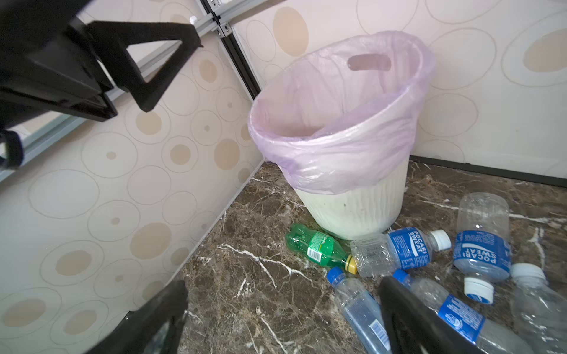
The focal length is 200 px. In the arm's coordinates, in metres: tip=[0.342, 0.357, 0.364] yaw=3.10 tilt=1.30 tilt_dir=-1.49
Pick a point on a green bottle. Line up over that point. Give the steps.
Green bottle: at (310, 242)
Going straight down, the gripper lands: below the picture
Error right in the picture ~ -0.057 m
Error up in the picture ~ 0.176 m
Picture right, in the arm's axes = (cos(yaw), sin(yaw)) = (cos(3.10), sin(3.10)) = (-0.999, 0.042)
Picture up, in the arm's axes = (-sin(yaw), cos(yaw)) = (-0.042, -0.999)
Move = error right * picture right + error up * picture up = -0.057 * (-0.999, 0.042) + 0.176 * (-0.042, -0.999) = (0.050, -0.178) m
Goal = tip + move = (0.342, 0.357) + (0.050, -0.178) = (0.392, 0.179) m
Distance to move = sqrt(0.050**2 + (-0.178)**2) = 0.185 m
Already lined up (within 0.02 m)? 0.185 >= 0.02, so no
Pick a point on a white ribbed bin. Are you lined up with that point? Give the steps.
White ribbed bin: at (355, 214)
Going straight down, the gripper lands: below the picture
Error right in the picture ~ 0.045 m
Error up in the picture ~ 0.175 m
Picture right, in the arm's axes = (cos(yaw), sin(yaw)) = (cos(3.10), sin(3.10)) = (-0.999, 0.042)
Picture up, in the arm's axes = (-sin(yaw), cos(yaw)) = (-0.042, -0.999)
Move = error right * picture right + error up * picture up = 0.045 * (-0.999, 0.042) + 0.175 * (-0.042, -0.999) = (-0.052, -0.173) m
Goal = tip + move = (0.342, 0.357) + (-0.052, -0.173) = (0.290, 0.184) m
Distance to move = sqrt((-0.052)**2 + (-0.173)**2) = 0.181 m
Lined up (within 0.02 m)? 0.181 >= 0.02, so no
